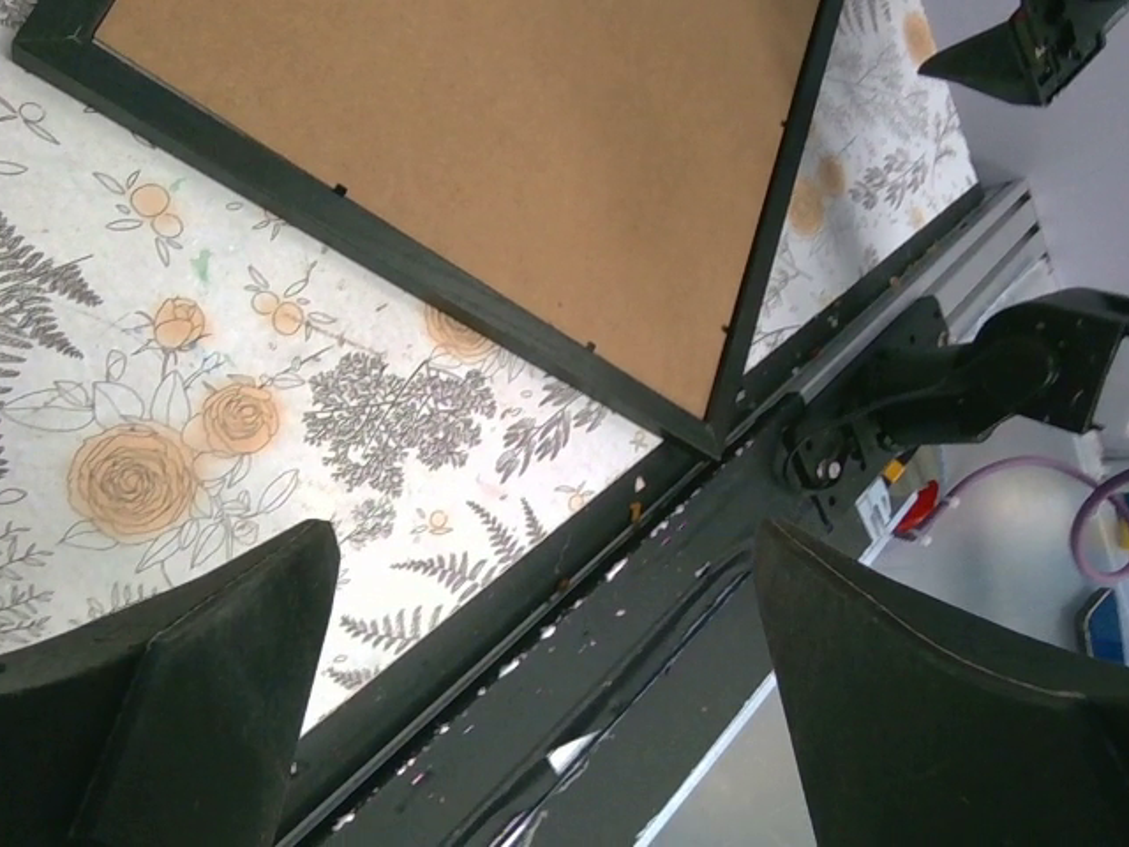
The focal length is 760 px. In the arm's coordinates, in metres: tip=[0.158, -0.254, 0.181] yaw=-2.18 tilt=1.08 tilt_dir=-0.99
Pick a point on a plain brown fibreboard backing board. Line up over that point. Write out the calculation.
Plain brown fibreboard backing board: at (547, 131)
Going straight down, the gripper lands at: (291, 511)
Error right in the image ≈ 0.112 m
Error up in the image ≈ 0.180 m
Image right, in the arm's axes = (cos(yaw), sin(yaw)) = (cos(-2.18), sin(-2.18)) = (-0.572, -0.820)
Image up, in the arm's axes = (-sin(yaw), cos(yaw)) = (0.820, -0.572)
Move = error right × image right + error up × image up = 0.112 × (-0.572, -0.820) + 0.180 × (0.820, -0.572) = (0.084, -0.195) m
Target = tip + move = (0.158, -0.254) + (0.084, -0.195) = (0.242, -0.449) m
Length of the move = √(0.084² + (-0.195)²) = 0.212 m
Already lined up (within 0.02 m)? 0.212 ≥ 0.02, so no
